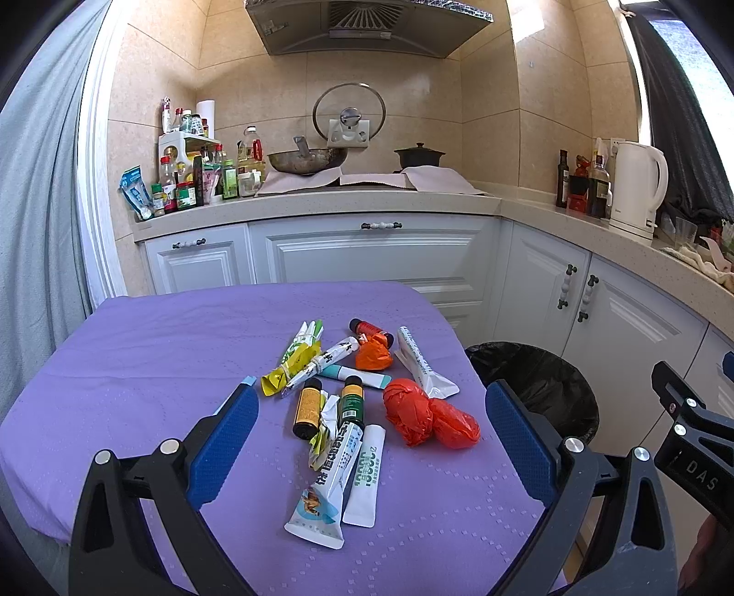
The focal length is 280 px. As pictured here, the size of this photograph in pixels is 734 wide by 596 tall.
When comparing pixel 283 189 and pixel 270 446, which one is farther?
pixel 283 189

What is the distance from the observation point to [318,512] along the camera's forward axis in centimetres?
15.7

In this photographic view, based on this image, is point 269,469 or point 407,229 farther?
point 407,229

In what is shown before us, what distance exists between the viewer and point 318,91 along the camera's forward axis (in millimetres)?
1007

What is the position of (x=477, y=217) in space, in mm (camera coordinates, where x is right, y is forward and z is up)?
(342, 829, 292)

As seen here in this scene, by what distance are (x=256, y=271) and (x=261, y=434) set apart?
2.185 feet

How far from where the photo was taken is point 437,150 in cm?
121.1

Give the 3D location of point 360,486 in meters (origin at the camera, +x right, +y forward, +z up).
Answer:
(-0.008, 0.186, -0.137)

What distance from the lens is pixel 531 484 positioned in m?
0.065

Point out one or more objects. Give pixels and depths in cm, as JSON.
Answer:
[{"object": "wok", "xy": [308, 161], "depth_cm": 84.9}, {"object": "black pot", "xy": [420, 156], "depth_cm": 94.9}, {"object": "purple tablecloth", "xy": [138, 367], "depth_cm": 30.4}, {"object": "yellow wrapper", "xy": [294, 362], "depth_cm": 31.1}]

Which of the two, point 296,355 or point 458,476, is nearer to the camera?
point 458,476

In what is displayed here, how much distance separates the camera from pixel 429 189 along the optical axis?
78.7 centimetres

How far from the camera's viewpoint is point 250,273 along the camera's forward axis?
80.0 cm

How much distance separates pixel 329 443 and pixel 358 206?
2.209ft

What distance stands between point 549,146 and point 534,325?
2.326ft

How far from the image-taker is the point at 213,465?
67 mm

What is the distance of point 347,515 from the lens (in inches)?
6.49

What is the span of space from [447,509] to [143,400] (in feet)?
1.168
